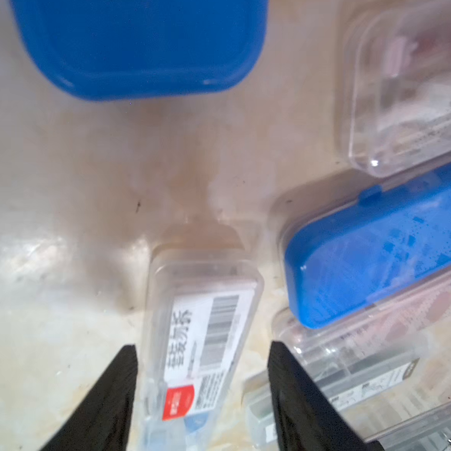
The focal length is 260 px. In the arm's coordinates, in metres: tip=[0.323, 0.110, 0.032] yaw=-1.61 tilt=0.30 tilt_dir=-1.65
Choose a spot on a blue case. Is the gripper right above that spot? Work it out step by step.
Blue case: pixel (358, 254)
Going straight down, the gripper lands at: (195, 361)
Error right in the picture ≈ 0.067 m
Error up in the picture ≈ 0.032 m
Picture right, in the arm's axes = (cos(yaw), sin(yaw)) = (cos(-1.61), sin(-1.61)) = (-0.039, -0.999)
Picture up, in the arm's axes = (-sin(yaw), cos(yaw)) = (0.999, -0.039)
Move = error right * picture right + error up * picture up = 0.067 * (-0.039, -0.999) + 0.032 * (0.999, -0.039) = (0.029, -0.068) m
Target = tip + move = (0.323, 0.110) + (0.029, -0.068) = (0.352, 0.042) m
Length of the move = sqrt(0.029^2 + (-0.068)^2) = 0.074 m
Lined up (within 0.02 m)? 0.074 >= 0.02, so no
